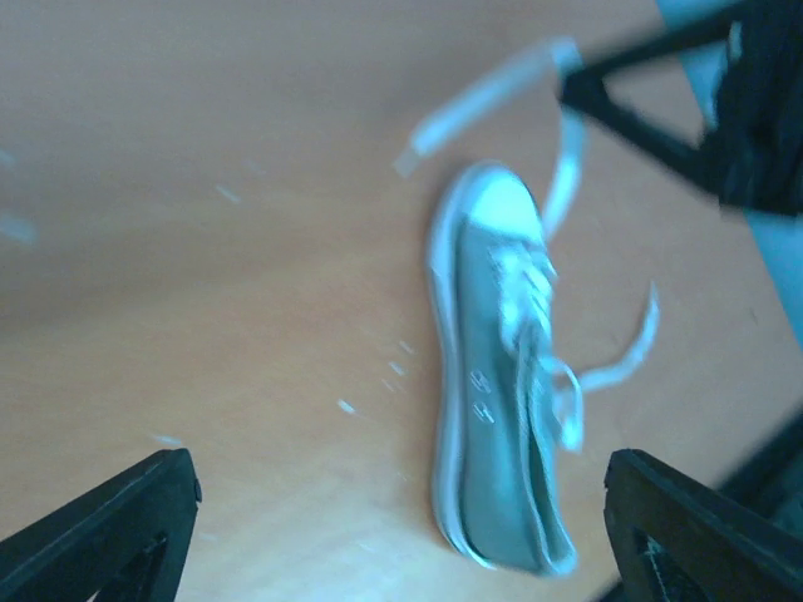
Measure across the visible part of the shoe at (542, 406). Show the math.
Real size ≈ 21.2 cm
Endpoints: (542, 227), (542, 575)
Apparent size = 575 - 227 = 348 px
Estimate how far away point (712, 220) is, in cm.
52.7
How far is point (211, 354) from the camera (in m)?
0.253
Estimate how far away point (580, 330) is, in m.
0.388
